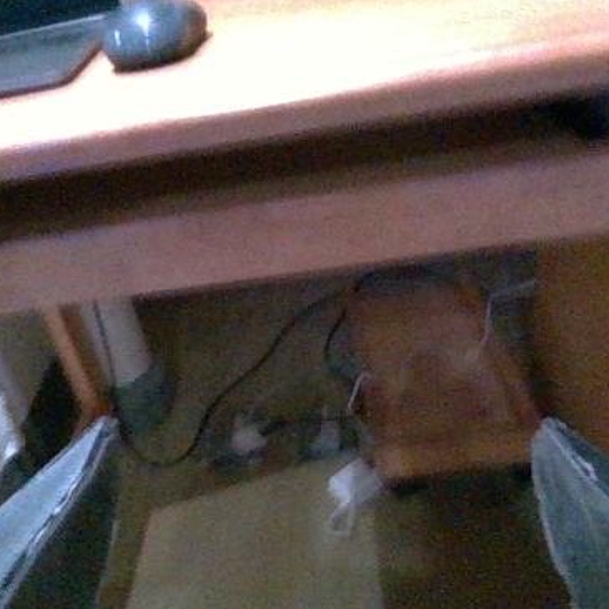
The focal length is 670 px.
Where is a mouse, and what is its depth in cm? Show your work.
Position in the image: (152, 30)
Opposite edges: (103, 40), (205, 20)
Size in pixels = sqrt((205 - 103)**2 + (40 - 20)**2) = 104 px
Physical size ~ 6.9 cm
Distance = focal length * physical size / size in pixels = 670 * 6.9 / 104 = 44.5 cm
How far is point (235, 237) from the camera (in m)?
0.379
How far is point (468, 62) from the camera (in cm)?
32.2
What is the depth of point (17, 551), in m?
0.070
